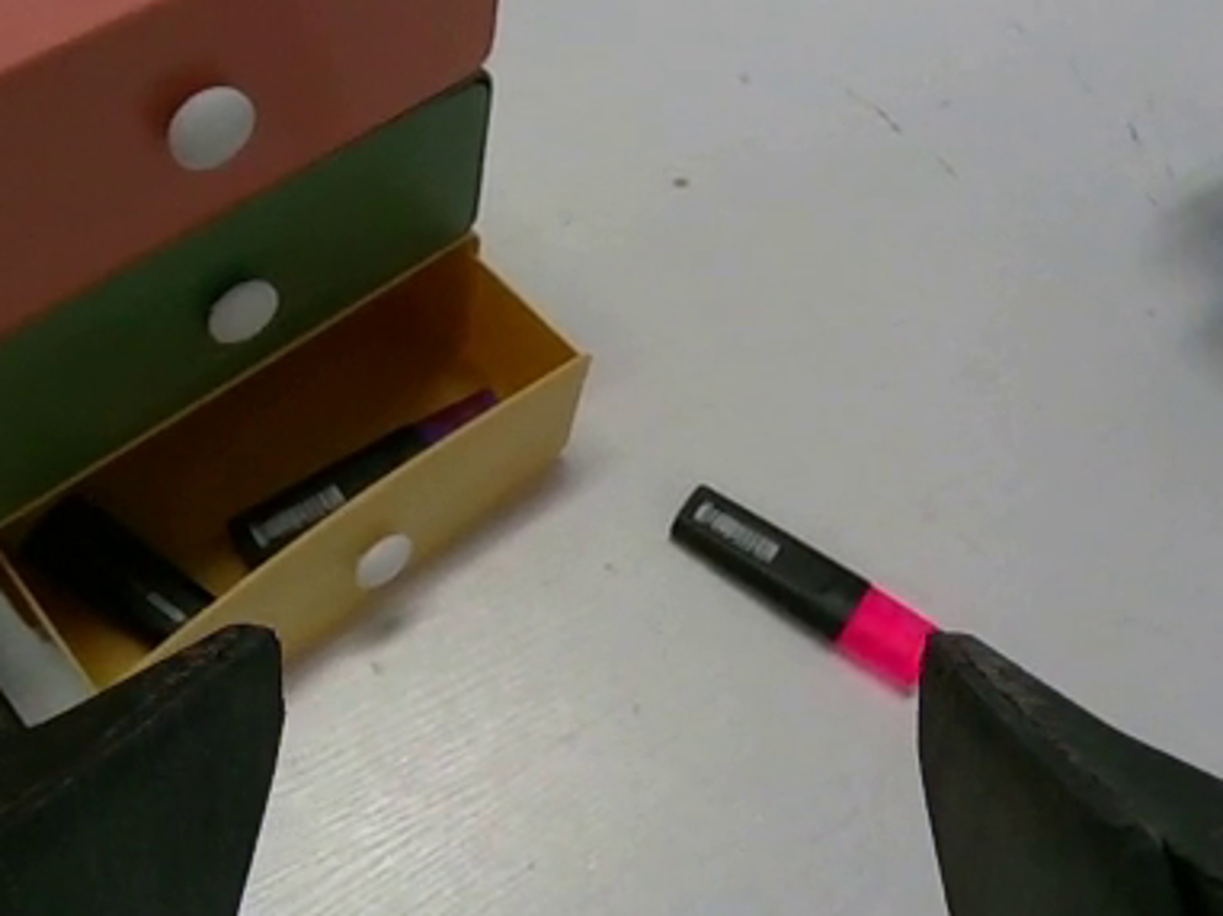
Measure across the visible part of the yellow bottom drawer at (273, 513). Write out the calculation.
Physical size ~ 19.5 cm
Opposite edges: (58, 646), (563, 336)
Size in the image = sqrt((563 - 58)**2 + (646 - 336)**2) = 593 px
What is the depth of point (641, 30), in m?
0.586
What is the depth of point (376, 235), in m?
0.380
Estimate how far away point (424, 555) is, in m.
0.449
